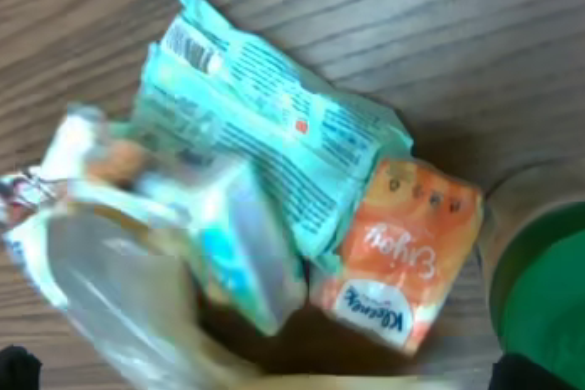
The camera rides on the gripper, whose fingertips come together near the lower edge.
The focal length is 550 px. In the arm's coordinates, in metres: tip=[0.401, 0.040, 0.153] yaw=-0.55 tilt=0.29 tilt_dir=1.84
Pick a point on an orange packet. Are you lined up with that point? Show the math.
Orange packet: at (411, 234)
Where the gripper would land: (347, 198)
Gap right in the picture: about 0.024 m
Gap up in the picture: about -0.015 m
Picture right, in the arm's axes = (cos(yaw), sin(yaw)) = (cos(-0.55), sin(-0.55)) = (0.853, -0.523)
Picture up, in the arm's axes = (-sin(yaw), cos(yaw)) = (0.523, 0.853)
Move = gap right * picture right + gap up * picture up = 0.024 * (0.853, -0.523) + (-0.015) * (0.523, 0.853) = (0.013, -0.025) m
Goal = tip + move = (0.401, 0.040) + (0.013, -0.025) = (0.414, 0.015) m
Length of the move = sqrt(0.013^2 + (-0.025)^2) = 0.028 m
Lined up (within 0.02 m)? 0.028 >= 0.02, so no
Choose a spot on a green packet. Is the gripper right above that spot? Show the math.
Green packet: at (232, 100)
Where the gripper would land: (347, 198)
Gap right in the picture: about -0.051 m
Gap up in the picture: about 0.036 m
Picture right, in the arm's axes = (cos(yaw), sin(yaw)) = (cos(-0.55), sin(-0.55)) = (0.853, -0.523)
Picture up, in the arm's axes = (-sin(yaw), cos(yaw)) = (0.523, 0.853)
Move = gap right * picture right + gap up * picture up = -0.051 * (0.853, -0.523) + 0.036 * (0.523, 0.853) = (-0.025, 0.057) m
Goal = tip + move = (0.401, 0.040) + (-0.025, 0.057) = (0.376, 0.097) m
Length of the move = sqrt((-0.025)^2 + 0.057^2) = 0.062 m
Lined up (within 0.02 m)? 0.062 >= 0.02, so no
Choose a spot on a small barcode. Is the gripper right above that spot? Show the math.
Small barcode: at (184, 41)
Where the gripper would land: (347, 198)
Gap right in the picture: about -0.072 m
Gap up in the picture: about 0.059 m
Picture right, in the arm's axes = (cos(yaw), sin(yaw)) = (cos(-0.55), sin(-0.55)) = (0.853, -0.523)
Picture up, in the arm's axes = (-sin(yaw), cos(yaw)) = (0.523, 0.853)
Move = gap right * picture right + gap up * picture up = -0.072 * (0.853, -0.523) + 0.059 * (0.523, 0.853) = (-0.031, 0.088) m
Goal = tip + move = (0.401, 0.040) + (-0.031, 0.088) = (0.370, 0.128) m
Length of the move = sqrt((-0.031)^2 + 0.088^2) = 0.093 m
Lined up (within 0.02 m)? 0.093 >= 0.02, so no
